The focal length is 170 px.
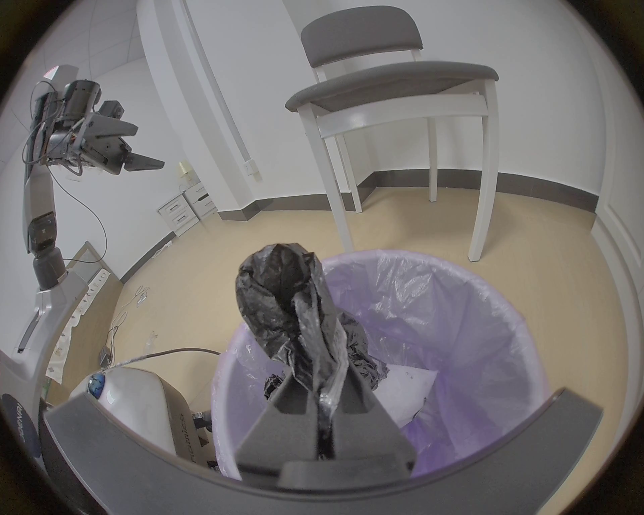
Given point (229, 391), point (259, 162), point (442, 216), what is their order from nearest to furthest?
1. point (229, 391)
2. point (442, 216)
3. point (259, 162)

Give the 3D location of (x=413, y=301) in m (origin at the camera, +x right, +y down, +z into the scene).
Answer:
(0.086, 0.042, 0.149)

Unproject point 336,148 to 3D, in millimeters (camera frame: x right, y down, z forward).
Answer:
(60, -429, 616)

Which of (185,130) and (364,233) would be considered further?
(185,130)

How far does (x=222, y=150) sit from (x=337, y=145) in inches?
32.19

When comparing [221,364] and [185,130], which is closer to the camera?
[221,364]

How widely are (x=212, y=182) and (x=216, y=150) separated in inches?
11.94

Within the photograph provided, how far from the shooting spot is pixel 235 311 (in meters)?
0.519

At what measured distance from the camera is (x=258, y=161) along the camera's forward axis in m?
0.907

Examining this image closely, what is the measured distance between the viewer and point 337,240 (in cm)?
64.1

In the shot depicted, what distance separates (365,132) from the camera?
735mm

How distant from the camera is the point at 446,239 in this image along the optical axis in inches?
18.06

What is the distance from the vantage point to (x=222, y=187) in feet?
3.567

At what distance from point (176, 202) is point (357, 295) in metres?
2.564

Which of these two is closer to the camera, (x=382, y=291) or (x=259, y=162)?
(x=382, y=291)

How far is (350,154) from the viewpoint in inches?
27.04

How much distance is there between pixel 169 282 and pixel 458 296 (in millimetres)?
1357

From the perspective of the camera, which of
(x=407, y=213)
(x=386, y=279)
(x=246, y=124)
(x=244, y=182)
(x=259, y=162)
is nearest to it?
(x=386, y=279)

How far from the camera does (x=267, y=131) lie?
2.380 feet

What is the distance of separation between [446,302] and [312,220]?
75.0 cm

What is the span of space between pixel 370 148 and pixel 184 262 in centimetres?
139.2

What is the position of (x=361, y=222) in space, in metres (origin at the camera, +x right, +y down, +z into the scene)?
(0.160, -0.139, 0.679)

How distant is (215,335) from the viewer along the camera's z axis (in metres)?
0.460
